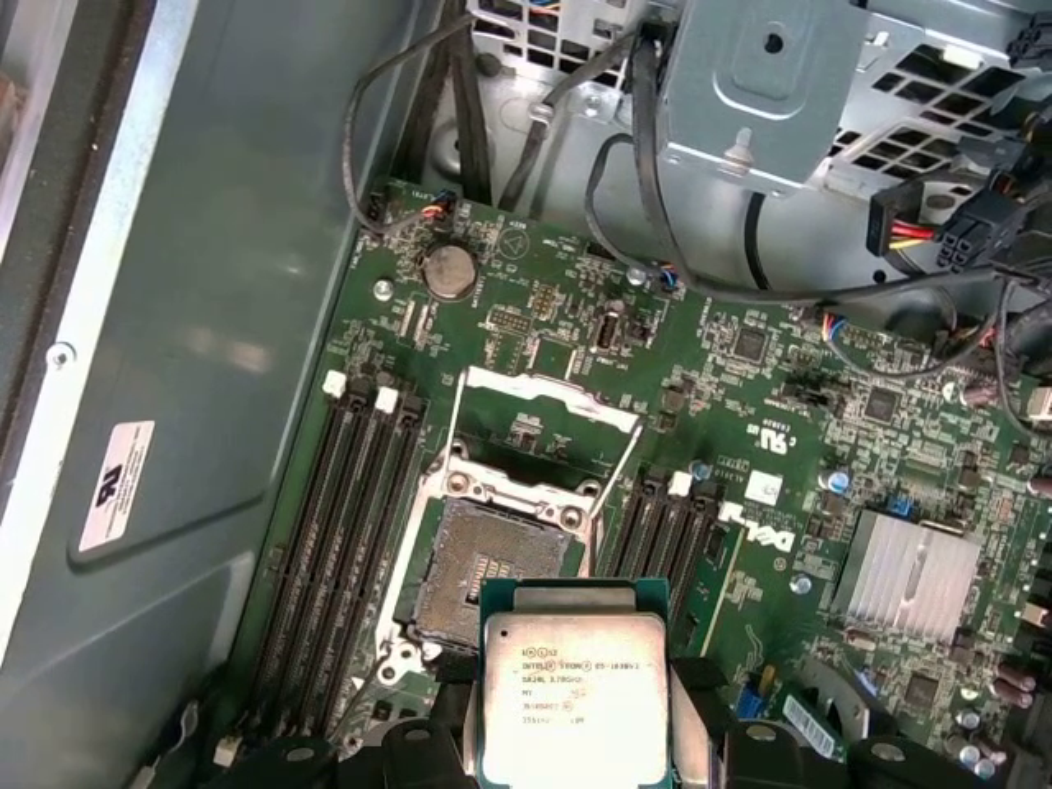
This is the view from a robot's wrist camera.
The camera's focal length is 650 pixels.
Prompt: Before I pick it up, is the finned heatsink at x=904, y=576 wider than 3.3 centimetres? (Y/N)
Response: Y

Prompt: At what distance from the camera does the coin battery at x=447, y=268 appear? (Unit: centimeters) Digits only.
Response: 25.5

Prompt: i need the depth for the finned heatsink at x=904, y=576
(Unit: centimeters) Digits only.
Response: 24.9

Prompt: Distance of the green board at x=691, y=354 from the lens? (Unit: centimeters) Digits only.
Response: 26.0

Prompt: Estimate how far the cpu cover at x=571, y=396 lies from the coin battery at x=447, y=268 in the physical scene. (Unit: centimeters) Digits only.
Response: 7.0

